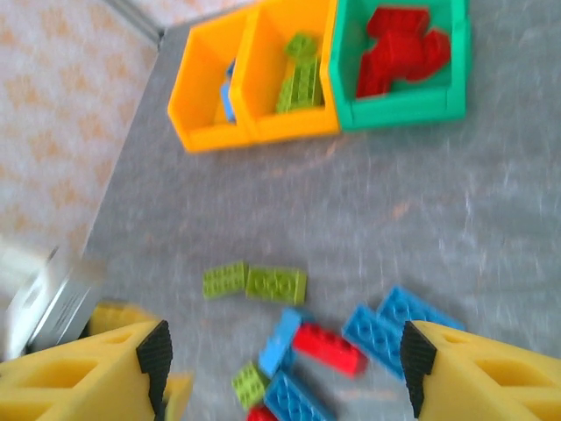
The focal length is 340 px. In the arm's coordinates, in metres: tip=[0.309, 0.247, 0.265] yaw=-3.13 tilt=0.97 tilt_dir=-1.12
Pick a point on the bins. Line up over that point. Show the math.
Bins: at (294, 125)
Spot straight below the gripper: (439, 345)
Gap right in the picture ≈ -0.112 m
Gap up in the picture ≈ 0.237 m
Picture right, in the arm's axes = (cos(yaw), sin(yaw)) = (cos(-3.13), sin(-3.13)) = (-1.000, -0.012)
Picture up, in the arm's axes = (-sin(yaw), cos(yaw)) = (0.012, -1.000)
Move = gap right × picture right + gap up × picture up = -0.112 × (-1.000, -0.012) + 0.237 × (0.012, -1.000) = (0.115, -0.236) m
Goal = tip + move = (0.309, 0.247) + (0.115, -0.236) = (0.424, 0.011) m
Distance to move = √(0.115² + (-0.236)²) = 0.263 m
Already lined up (within 0.02 m)? 0.263 ≥ 0.02, so no
